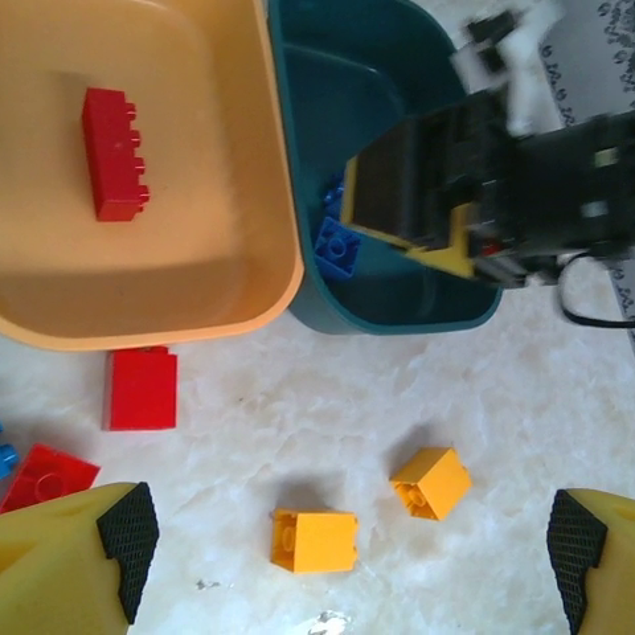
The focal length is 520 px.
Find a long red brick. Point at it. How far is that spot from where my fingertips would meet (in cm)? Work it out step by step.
Where the fingertips would meet: at (352, 511), depth: about 9.4 cm
Long red brick: at (113, 152), depth: about 27.2 cm
Forward = object depth - fingertip depth = 27.2 - 9.4 = 17.8 cm
Right of the fingertips: about -12.5 cm
Down from the fingertips: about -12.3 cm
Straight-line distance = sqrt(forward^2 + right^2 + down^2) = sqrt(17.8^2 + (-12.5)^2 + (-12.3)^2) = 25.0 cm
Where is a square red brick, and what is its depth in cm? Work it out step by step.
Location: (142, 388)
Opposite edges: (107, 388), (177, 388)
Size in the image = 177 - 107 = 70 px
Real size: about 3.3 cm
Depth = focal length * real size / size in the image = 520 * 3.3 / 70 = 24.5 cm
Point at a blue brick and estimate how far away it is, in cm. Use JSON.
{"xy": [338, 245], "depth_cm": 35.4}
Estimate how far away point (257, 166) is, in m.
0.312
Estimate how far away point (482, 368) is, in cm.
43.3
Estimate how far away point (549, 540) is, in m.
0.095
